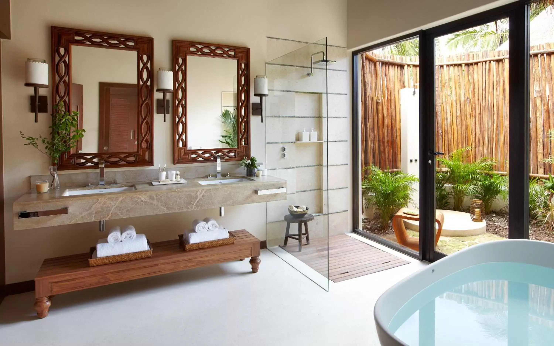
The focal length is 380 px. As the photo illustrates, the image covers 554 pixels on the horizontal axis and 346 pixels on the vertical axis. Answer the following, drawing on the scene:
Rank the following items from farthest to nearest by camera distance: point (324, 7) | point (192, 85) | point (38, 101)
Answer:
point (324, 7)
point (192, 85)
point (38, 101)

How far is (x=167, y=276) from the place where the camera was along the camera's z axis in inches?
141

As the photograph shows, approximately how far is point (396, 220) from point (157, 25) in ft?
10.4

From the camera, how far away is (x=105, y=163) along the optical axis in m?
3.46

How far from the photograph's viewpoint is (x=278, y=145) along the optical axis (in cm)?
389

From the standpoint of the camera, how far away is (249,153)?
4113 millimetres

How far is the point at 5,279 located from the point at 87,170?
1.10m

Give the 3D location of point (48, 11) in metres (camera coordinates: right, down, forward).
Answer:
(-1.93, -1.36, 3.22)

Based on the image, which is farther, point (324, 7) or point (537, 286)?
point (324, 7)

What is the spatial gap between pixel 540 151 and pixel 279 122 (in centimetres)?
222

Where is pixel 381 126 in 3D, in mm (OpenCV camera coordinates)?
(1200, -530, 4367)

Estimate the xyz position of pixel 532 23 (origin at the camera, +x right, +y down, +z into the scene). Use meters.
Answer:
(1.95, -1.15, 2.91)

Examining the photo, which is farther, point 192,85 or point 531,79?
point 192,85

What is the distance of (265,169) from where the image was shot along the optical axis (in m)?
3.99

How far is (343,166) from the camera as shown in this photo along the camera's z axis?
15.6ft

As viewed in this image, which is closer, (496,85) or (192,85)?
(496,85)

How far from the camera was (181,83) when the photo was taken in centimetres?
372

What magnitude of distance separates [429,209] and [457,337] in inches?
79.2

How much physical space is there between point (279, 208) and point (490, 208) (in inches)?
75.3

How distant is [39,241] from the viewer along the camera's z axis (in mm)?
3312

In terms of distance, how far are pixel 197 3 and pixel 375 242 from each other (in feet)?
10.7

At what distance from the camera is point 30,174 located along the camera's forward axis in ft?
10.7

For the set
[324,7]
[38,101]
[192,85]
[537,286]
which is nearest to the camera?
[537,286]
